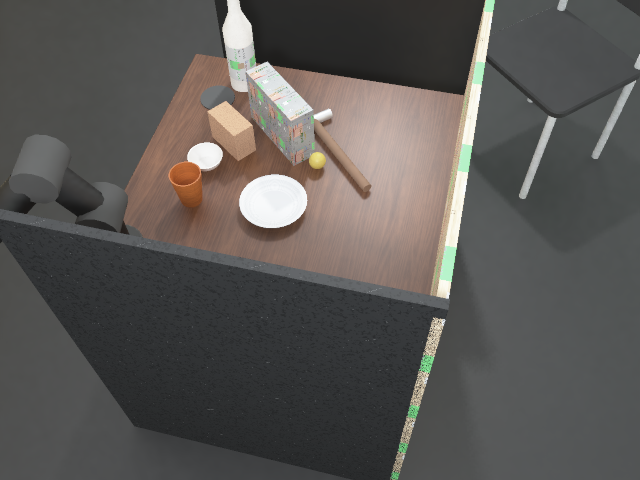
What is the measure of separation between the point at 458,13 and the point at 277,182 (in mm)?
739

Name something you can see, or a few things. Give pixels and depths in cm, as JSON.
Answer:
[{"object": "cup", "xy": [185, 177], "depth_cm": 162.7}, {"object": "plate", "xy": [273, 201], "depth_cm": 163.9}]

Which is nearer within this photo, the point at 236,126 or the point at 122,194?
the point at 122,194

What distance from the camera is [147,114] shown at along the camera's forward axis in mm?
2845

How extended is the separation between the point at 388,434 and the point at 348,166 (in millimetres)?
658

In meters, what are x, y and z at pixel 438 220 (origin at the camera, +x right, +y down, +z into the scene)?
(0.285, -0.047, 1.604)

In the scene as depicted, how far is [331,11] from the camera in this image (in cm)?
198.5

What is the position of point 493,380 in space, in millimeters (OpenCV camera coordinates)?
(557, 451, 2141)

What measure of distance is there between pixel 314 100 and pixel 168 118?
15.79 inches

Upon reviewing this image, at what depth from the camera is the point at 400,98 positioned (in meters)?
1.844

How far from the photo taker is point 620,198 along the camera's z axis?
100.55 inches

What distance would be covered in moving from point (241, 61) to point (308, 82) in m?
0.209

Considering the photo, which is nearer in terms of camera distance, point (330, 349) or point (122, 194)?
point (330, 349)

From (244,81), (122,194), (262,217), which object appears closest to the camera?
(122,194)

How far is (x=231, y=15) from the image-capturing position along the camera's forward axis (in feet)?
5.530

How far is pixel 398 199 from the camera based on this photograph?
5.388 ft

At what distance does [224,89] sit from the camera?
1.868 m

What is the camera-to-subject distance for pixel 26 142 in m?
1.312
